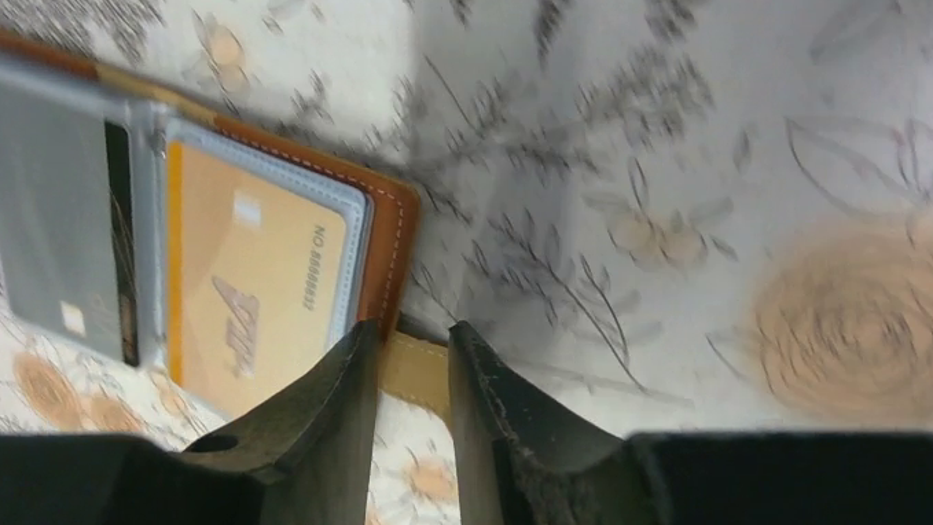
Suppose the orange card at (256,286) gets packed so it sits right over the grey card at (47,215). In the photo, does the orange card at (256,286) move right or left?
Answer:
left
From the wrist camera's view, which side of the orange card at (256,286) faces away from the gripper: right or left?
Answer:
left
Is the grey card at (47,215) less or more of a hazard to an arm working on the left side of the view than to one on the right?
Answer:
more
